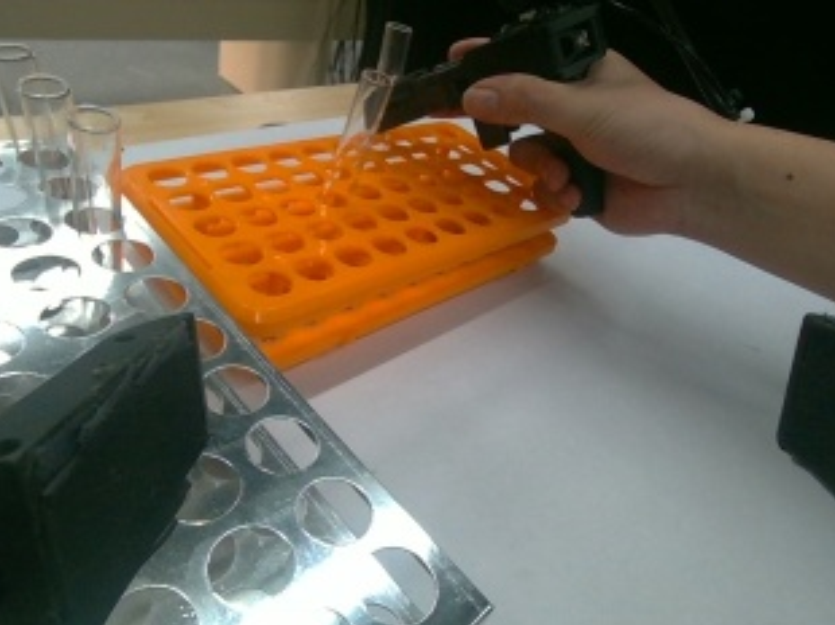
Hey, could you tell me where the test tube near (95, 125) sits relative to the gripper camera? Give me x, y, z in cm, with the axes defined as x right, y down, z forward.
-10.7, -6.3, 18.6
